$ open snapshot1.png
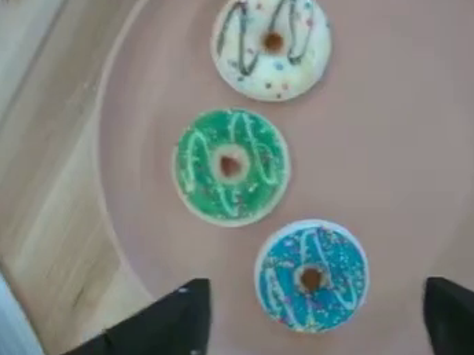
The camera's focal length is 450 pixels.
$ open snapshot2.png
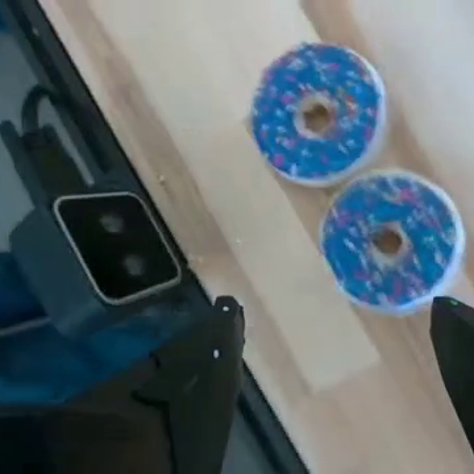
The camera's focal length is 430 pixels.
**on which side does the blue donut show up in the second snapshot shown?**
right

